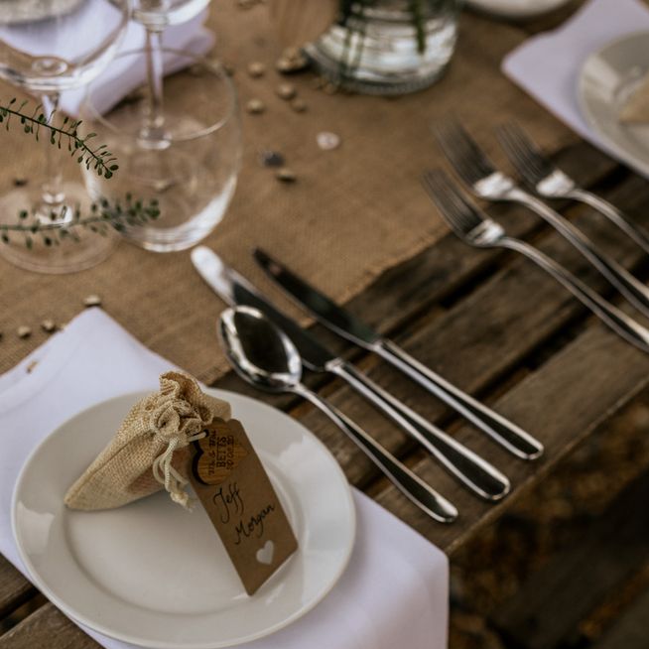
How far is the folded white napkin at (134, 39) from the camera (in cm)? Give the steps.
Opposite edges: (59, 101), (210, 31)
Physical size: about 9.8 cm
Size in pixels = sqrt((210 - 59)^2 + (101 - 31)^2) = 166 px
Focal length: about 1750 px
Depth = focal length * physical size / size in pixels = 1750 * 9.8 / 166 = 103.3 cm
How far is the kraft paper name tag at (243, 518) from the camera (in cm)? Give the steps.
Opposite edges: (207, 428), (278, 569)
Physical size: about 7.2 cm
Size in pixels = sqrt((278 - 207)^2 + (569 - 428)^2) = 158 px
Depth = focal length * physical size / size in pixels = 1750 * 7.2 / 158 = 79.7 cm
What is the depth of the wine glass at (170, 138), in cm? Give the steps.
Opposite edges: (160, 48), (160, 253)
Physical size: about 11.6 cm
Size in pixels = 253 - 48 = 205 px
Depth = focal length * physical size / size in pixels = 1750 * 11.6 / 205 = 99.0 cm
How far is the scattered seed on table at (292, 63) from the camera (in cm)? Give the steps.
Opposite edges: (276, 67), (308, 58)
Physical size: about 2.1 cm
Size in pixels = sqrt((308 - 276)^2 + (67 - 58)^2) = 33 px
Depth = focal length * physical size / size in pixels = 1750 * 2.1 / 33 = 111.4 cm
